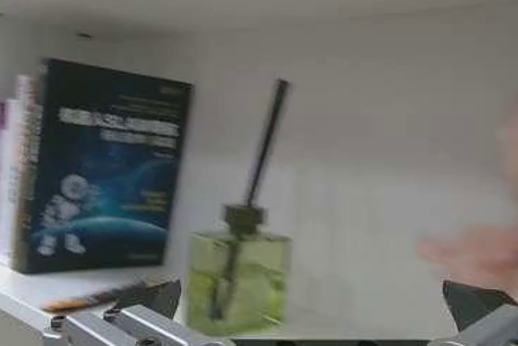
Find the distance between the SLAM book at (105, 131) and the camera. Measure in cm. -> 69.8cm
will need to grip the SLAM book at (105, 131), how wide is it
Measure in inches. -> 7.7in
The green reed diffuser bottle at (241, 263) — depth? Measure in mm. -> 507mm
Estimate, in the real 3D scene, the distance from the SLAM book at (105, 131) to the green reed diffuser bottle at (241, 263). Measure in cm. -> 29.8cm
